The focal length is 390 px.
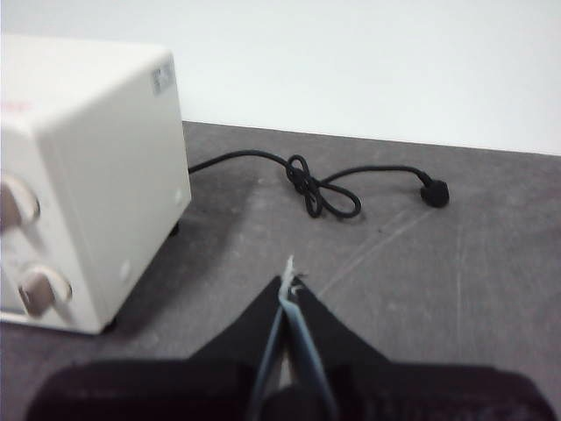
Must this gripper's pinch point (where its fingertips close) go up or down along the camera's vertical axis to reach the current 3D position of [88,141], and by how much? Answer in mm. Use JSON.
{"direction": "up", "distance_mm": 71}

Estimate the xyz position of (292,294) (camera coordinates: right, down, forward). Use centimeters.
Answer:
(0.1, 2.4, 11.2)

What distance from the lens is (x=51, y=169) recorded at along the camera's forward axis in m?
0.235

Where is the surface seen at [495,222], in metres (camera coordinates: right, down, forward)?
(0.267, 0.017, 0.509)

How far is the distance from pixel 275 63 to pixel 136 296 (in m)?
0.464

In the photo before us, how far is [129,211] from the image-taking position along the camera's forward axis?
32.5 cm

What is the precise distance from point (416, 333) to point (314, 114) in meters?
0.468

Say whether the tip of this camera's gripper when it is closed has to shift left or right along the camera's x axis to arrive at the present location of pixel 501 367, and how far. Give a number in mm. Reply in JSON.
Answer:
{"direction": "right", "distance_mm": 178}

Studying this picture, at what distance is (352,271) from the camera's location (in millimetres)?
423

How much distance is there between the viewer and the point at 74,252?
0.265 m

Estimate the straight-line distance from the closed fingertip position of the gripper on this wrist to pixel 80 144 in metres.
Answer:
0.192

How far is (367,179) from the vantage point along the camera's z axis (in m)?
0.596

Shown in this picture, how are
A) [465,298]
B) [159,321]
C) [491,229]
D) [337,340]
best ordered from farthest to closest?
[491,229], [465,298], [159,321], [337,340]

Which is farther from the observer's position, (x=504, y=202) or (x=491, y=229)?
(x=504, y=202)

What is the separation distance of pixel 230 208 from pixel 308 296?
415 millimetres

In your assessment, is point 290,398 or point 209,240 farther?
point 209,240

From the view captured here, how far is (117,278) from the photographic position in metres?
0.320

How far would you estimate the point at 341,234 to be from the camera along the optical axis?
0.478 m

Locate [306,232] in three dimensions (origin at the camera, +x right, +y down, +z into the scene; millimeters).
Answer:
(23, 29, 479)

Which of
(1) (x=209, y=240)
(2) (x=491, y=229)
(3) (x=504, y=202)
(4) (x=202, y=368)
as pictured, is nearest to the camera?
(4) (x=202, y=368)

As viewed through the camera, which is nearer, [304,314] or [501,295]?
[304,314]

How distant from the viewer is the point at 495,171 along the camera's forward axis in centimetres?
62.6

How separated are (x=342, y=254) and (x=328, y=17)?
39.5cm

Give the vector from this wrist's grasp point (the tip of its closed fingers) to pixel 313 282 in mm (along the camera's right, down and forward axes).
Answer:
(27, 50, 273)

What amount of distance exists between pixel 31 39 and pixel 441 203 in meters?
0.498

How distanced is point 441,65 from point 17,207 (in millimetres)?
612

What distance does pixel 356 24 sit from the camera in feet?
2.047
